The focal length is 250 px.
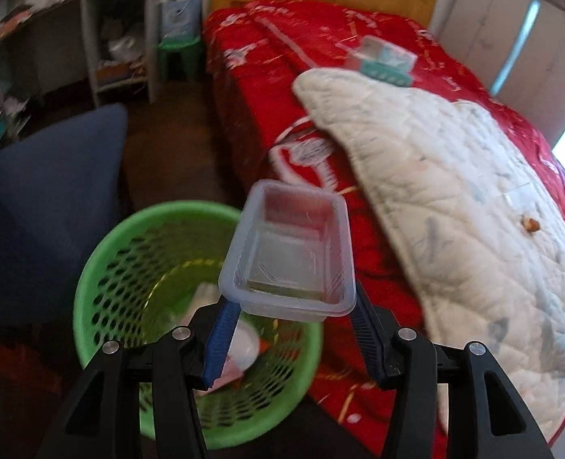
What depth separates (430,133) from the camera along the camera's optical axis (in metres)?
0.340

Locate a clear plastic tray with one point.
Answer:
(290, 256)

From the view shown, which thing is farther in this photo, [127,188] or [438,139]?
[127,188]

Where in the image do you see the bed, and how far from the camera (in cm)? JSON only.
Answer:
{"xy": [252, 93], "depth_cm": 49.4}

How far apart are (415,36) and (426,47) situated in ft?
0.360

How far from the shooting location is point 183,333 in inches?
2.92

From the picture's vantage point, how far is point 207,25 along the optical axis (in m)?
1.009

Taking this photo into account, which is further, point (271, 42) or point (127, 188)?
point (271, 42)

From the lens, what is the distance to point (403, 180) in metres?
0.262

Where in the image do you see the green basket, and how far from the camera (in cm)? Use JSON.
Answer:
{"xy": [101, 284], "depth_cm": 23.6}

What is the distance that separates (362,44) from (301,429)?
0.752 meters

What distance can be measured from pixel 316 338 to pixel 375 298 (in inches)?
3.01

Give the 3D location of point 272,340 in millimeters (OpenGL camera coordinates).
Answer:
(-17, -175, -370)

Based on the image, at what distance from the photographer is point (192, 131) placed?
3.488 feet

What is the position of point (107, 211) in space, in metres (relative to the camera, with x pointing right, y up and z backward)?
(-0.265, 0.025, -0.311)

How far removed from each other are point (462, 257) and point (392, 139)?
17.8 cm

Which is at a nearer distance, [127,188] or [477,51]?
[127,188]

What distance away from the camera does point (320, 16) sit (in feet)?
3.055

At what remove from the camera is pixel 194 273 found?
1.393ft

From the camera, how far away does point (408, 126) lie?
33.1 centimetres
